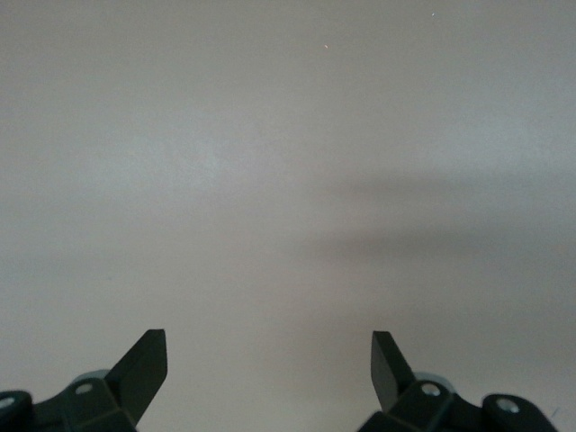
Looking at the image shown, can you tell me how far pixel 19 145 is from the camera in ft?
1.761

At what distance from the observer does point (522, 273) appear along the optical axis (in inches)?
20.82

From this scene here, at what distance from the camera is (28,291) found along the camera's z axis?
573mm

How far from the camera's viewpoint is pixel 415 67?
1.607 ft

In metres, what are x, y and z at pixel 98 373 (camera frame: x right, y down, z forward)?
(-0.327, 0.260, 0.590)

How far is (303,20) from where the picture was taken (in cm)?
49.1

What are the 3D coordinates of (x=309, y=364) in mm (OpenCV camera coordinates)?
(31, 237, 571)

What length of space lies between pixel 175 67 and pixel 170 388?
537 millimetres

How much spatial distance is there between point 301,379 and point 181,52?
541 millimetres

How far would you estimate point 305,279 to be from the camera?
54.8 centimetres

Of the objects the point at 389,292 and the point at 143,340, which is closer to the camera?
the point at 143,340

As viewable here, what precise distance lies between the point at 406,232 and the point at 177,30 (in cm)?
44.8

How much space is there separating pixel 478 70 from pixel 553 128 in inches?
5.33

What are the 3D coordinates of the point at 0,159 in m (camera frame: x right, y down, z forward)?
(-0.375, -0.079, 0.448)

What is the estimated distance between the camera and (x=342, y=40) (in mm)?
491

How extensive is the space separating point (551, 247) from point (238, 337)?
0.504 m

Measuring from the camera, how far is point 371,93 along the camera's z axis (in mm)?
498

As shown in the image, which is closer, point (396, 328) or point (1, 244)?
point (1, 244)

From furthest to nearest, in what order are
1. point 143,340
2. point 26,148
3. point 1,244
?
point 26,148
point 1,244
point 143,340

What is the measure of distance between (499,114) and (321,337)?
425 mm

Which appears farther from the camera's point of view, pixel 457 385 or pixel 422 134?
pixel 457 385

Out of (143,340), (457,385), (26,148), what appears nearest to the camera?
(143,340)

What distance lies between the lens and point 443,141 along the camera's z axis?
0.503m
